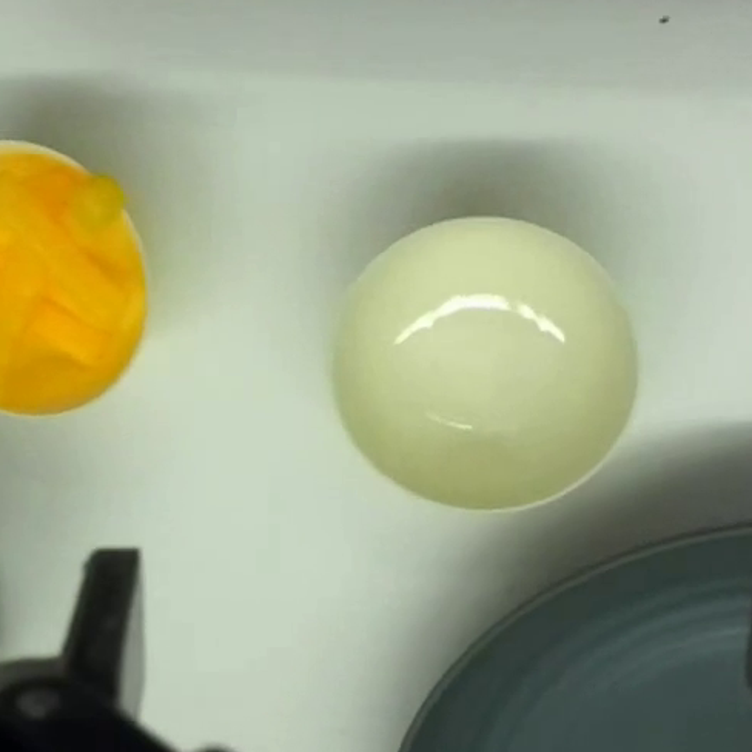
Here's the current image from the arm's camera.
(1) how wide the white bowl at column 483, row 335 is? (Unit: m) Answer in a sentence.
Solution: The width of the white bowl at column 483, row 335 is 0.087 m.
(2) How far is the small round container at column 23, row 293 from where the picture was taken? (Unit: m) Answer in a sentence.
Solution: The estimated depth of the small round container at column 23, row 293 from the camera is 0.332 m.
